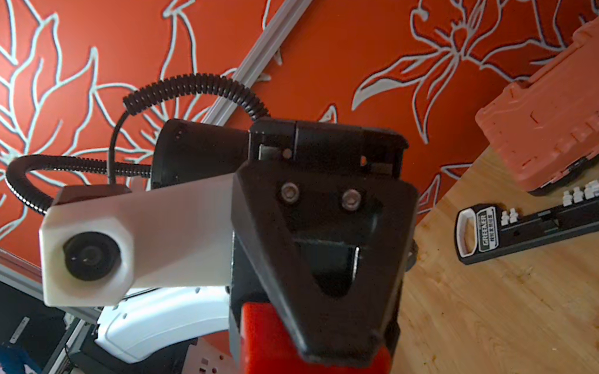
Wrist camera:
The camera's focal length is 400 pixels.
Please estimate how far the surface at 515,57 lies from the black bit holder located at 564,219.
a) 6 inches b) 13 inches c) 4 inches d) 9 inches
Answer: b
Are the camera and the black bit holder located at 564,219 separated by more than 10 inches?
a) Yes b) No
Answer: a
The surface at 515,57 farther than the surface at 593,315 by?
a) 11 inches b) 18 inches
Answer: a
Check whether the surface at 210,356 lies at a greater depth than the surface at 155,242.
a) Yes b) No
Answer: a
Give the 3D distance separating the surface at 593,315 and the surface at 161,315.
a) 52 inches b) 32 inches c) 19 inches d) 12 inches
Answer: c
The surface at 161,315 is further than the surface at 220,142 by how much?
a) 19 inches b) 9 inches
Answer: b
